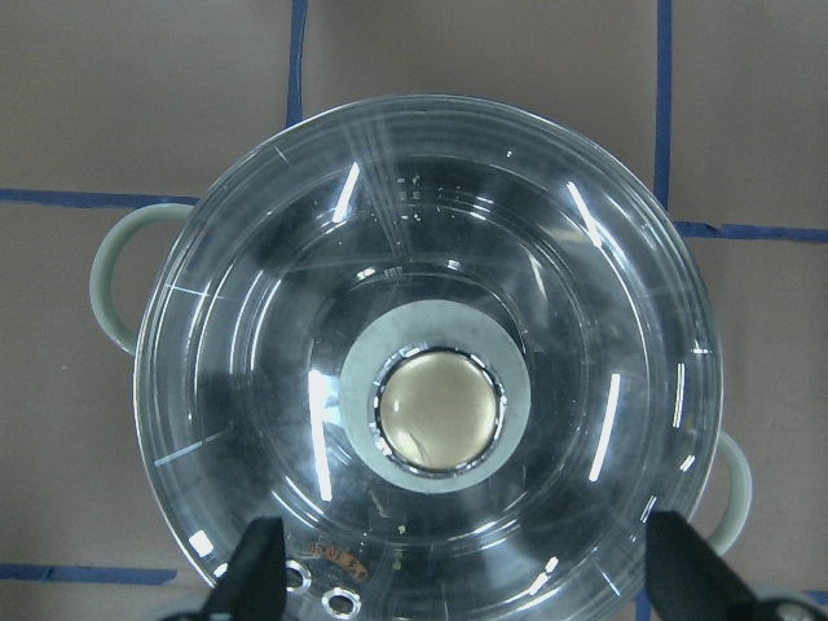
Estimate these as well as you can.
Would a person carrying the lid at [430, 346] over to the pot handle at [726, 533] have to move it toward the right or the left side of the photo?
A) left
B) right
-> B) right
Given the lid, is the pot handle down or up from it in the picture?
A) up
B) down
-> B) down
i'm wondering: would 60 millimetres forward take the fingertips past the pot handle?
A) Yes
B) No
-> B) No
